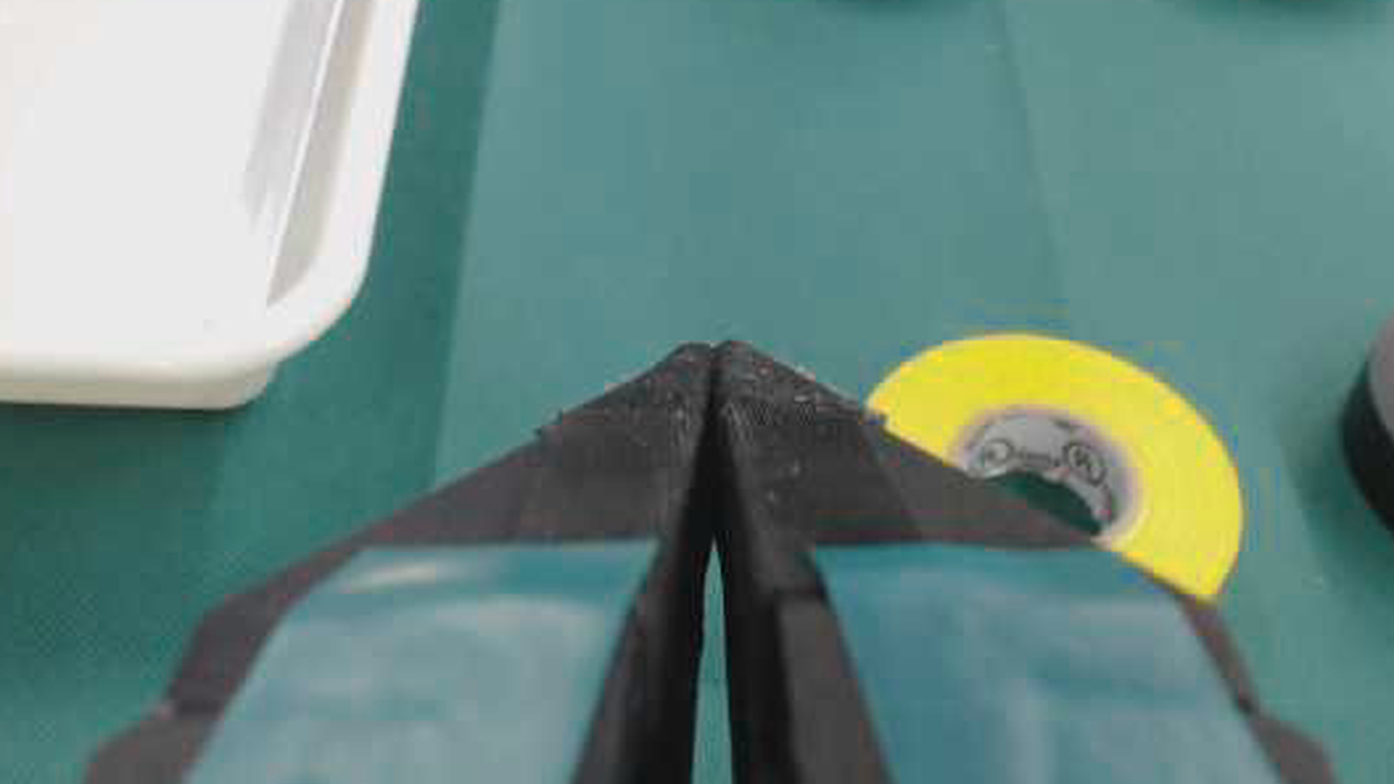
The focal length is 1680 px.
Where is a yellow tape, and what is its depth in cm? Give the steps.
Location: (957, 399)
Endpoints: (926, 351), (1241, 523)
Span in pixels = sqrt((1241 - 926)**2 + (523 - 351)**2) = 359 px
Actual span ~ 7.0 cm
Distance = focal length * actual span / span in pixels = 1680 * 7.0 / 359 = 32.8 cm
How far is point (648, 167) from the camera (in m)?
0.401
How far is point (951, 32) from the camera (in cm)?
44.6
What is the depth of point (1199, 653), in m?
0.079
